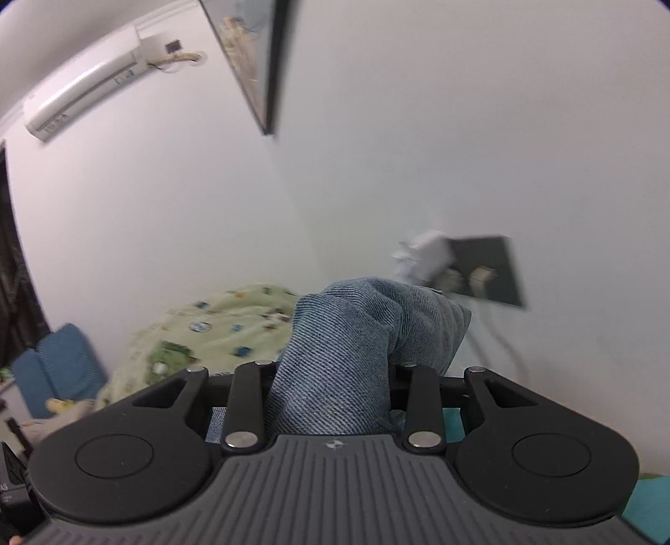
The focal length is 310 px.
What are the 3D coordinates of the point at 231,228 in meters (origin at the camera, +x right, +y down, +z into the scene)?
(-0.456, -0.197, 1.298)

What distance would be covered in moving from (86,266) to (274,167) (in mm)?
1013

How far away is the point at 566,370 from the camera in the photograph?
270 mm

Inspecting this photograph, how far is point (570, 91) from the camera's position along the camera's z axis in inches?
5.48

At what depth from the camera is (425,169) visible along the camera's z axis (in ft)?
1.213

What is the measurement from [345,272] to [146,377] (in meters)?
0.718

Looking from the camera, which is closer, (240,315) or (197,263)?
(240,315)

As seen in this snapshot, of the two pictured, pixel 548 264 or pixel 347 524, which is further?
pixel 548 264

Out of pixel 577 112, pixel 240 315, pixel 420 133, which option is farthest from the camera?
pixel 240 315

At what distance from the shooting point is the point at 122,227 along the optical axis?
1.160 metres

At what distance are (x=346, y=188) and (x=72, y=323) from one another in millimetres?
1432

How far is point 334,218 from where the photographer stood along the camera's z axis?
0.860 metres

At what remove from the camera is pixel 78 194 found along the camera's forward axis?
1.079 meters

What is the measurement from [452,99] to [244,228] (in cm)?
117.4

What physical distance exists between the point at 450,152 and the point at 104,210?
1.456 meters

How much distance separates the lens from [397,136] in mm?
384

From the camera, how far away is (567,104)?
14.9 cm

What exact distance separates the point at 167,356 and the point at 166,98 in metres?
1.191

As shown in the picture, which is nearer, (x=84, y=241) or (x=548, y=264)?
(x=548, y=264)

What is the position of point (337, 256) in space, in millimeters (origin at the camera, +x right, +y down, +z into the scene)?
(4, -57, 1049)

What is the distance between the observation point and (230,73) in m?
1.238

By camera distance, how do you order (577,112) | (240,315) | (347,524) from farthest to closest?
(240,315), (577,112), (347,524)

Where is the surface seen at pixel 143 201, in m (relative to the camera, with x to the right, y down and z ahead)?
(-0.866, -0.325, 1.182)
